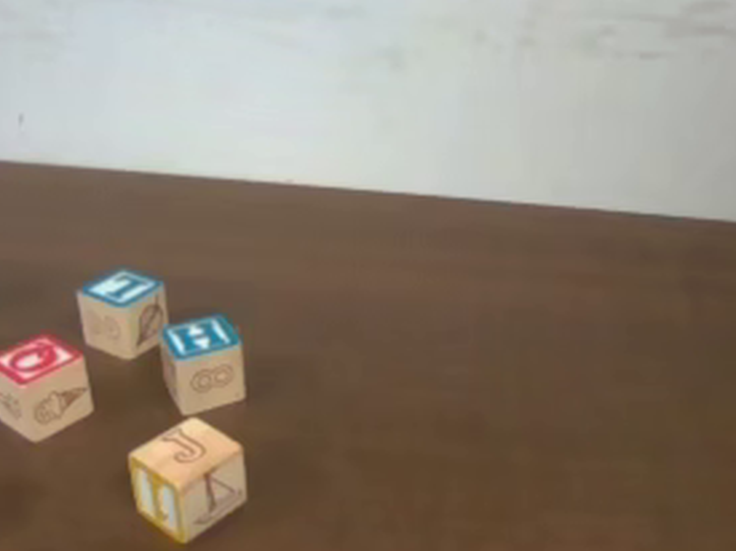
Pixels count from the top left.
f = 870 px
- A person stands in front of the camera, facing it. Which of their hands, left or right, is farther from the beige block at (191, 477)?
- left
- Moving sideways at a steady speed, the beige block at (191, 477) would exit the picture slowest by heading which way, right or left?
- right
